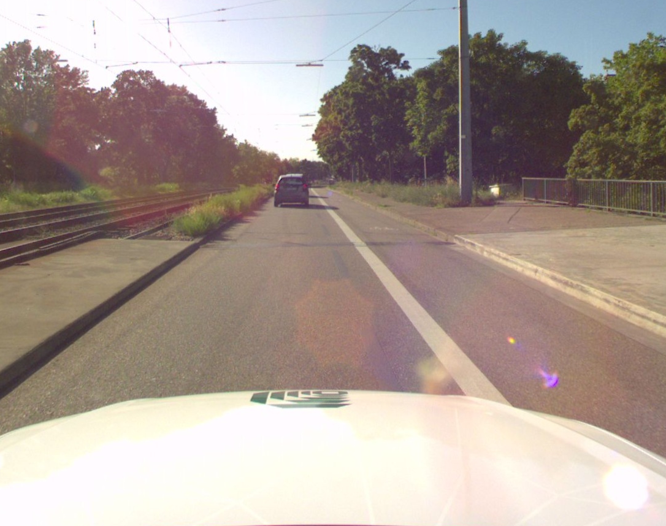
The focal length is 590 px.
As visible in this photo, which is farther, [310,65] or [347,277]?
[310,65]

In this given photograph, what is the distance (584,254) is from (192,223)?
8374 mm

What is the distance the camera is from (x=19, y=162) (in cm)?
4966

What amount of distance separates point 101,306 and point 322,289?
277 centimetres

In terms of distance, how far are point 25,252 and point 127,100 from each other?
2342 inches

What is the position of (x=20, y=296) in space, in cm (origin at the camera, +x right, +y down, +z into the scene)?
(-357, 37, 666)

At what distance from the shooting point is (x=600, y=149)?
20.2 meters

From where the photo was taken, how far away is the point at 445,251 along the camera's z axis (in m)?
11.9

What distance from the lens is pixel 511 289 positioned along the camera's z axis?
8.12 meters

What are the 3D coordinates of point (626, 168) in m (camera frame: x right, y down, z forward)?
(9.24, -3.05, 19.37)

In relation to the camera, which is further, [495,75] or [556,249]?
[495,75]

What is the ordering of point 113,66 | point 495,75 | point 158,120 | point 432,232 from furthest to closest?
point 158,120 → point 495,75 → point 113,66 → point 432,232

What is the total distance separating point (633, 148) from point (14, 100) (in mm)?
50499

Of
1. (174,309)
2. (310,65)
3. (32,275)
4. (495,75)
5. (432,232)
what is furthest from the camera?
(495,75)

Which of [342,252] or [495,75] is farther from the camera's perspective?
[495,75]

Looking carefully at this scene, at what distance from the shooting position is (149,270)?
863 cm

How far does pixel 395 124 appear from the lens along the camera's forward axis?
3902cm

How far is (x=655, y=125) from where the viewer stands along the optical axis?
2270cm

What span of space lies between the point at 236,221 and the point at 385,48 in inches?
1041

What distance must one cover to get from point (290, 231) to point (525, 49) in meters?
25.7

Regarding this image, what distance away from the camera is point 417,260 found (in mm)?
10444

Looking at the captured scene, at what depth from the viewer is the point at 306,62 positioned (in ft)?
109

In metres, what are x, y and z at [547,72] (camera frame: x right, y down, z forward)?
(12.69, -11.26, 35.12)
